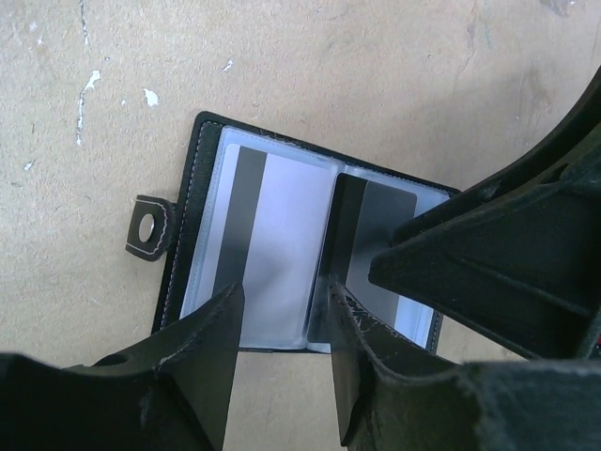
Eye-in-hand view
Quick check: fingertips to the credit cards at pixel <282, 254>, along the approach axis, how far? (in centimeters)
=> 2.6 cm
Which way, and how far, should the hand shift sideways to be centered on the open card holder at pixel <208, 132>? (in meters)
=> 0.033 m left
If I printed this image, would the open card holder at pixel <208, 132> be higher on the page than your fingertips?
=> yes
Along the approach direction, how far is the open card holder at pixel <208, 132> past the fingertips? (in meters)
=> 0.055 m
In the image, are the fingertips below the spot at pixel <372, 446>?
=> no
